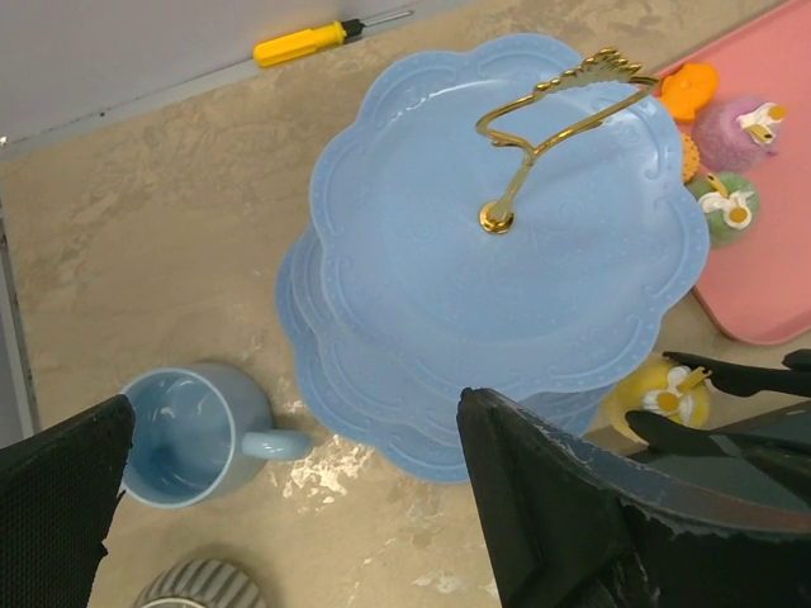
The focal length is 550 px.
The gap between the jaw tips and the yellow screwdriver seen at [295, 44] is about 42.9 centimeters.
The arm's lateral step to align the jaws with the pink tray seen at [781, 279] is 34.2 centimeters right.
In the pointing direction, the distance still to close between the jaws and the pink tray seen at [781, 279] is 20.5 centimeters.
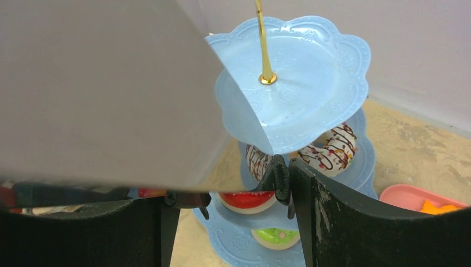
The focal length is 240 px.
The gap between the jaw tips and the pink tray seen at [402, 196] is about 27.7 centimeters.
